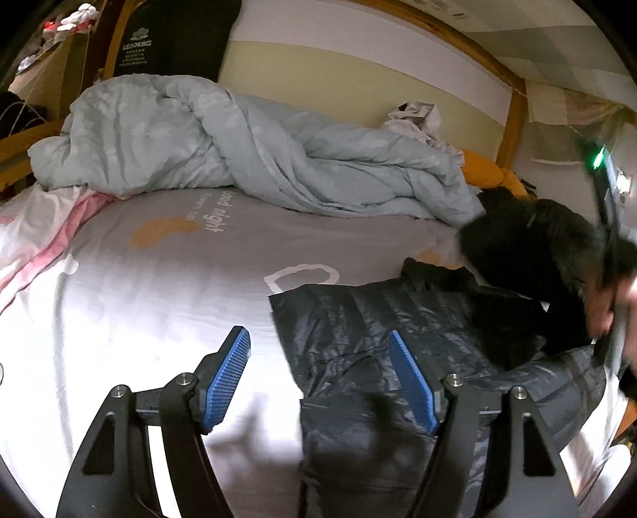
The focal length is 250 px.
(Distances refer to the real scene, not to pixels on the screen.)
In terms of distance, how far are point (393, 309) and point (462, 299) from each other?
5.57 inches

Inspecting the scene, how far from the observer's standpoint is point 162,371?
18.3cm

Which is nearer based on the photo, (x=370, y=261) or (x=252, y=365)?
(x=252, y=365)

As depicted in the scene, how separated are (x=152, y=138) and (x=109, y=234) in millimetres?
257

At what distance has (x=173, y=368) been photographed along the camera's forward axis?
0.190 m

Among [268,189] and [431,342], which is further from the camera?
[268,189]

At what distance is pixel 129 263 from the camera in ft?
0.950

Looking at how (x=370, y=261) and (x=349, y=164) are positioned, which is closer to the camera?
(x=370, y=261)

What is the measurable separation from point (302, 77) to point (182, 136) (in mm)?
570

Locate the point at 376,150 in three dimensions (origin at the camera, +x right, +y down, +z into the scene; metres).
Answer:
(0.166, -0.320, 0.607)

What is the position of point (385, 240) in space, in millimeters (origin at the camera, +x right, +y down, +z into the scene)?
(157, -59, 539)

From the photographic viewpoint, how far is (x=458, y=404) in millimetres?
59

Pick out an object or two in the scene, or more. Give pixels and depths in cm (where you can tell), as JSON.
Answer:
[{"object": "grey bed sheet", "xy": [159, 299], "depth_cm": 25.5}, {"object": "blue duvet", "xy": [239, 148], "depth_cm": 49.0}, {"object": "dark puffer jacket", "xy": [418, 331]}]

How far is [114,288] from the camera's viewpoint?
0.794ft

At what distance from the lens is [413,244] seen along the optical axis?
55.6 centimetres

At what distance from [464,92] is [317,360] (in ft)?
4.307

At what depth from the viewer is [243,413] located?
176 millimetres

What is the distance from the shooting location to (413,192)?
0.693 m
